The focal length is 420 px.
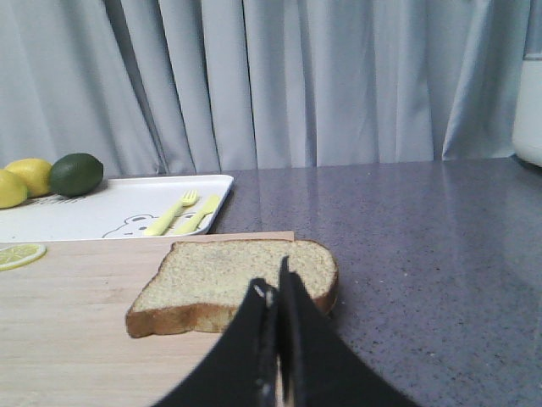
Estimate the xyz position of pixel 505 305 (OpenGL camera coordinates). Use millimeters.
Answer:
(175, -83, -312)

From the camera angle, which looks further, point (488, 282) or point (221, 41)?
point (221, 41)

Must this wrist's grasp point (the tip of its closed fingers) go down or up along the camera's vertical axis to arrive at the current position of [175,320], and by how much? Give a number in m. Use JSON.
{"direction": "down", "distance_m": 0.051}

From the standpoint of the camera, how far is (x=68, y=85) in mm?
765

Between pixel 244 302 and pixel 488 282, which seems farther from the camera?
pixel 488 282

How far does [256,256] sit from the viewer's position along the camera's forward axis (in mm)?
341

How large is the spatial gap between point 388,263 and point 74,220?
408mm

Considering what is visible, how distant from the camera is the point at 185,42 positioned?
2.400ft

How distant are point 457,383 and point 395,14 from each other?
1.956 ft

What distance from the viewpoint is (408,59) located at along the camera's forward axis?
691 millimetres

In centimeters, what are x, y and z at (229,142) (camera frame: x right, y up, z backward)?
(-7.4, 9.5, -78.3)

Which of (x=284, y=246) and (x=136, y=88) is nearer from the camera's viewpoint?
(x=284, y=246)

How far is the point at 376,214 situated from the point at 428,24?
0.369 m

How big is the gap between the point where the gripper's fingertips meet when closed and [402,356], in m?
0.185

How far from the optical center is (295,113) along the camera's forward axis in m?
0.767

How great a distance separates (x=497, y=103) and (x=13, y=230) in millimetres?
765

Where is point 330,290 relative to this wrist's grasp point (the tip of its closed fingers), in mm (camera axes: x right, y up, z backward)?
(39, -34, -169)

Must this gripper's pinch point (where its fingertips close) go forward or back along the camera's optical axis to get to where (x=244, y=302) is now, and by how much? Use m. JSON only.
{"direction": "back", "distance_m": 0.020}

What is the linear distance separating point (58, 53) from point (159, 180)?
293 mm

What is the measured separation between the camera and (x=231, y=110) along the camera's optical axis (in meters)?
0.762

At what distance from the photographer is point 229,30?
28.26 inches

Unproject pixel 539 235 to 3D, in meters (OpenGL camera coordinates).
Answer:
(0.276, -0.042, -0.427)

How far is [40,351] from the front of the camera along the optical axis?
0.271 m

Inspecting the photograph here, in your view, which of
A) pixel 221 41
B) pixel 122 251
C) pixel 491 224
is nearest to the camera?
pixel 122 251

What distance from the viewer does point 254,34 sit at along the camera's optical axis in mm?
706

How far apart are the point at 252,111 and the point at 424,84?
0.986 feet

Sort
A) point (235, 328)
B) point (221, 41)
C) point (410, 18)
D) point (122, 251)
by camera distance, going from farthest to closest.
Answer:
1. point (221, 41)
2. point (410, 18)
3. point (122, 251)
4. point (235, 328)
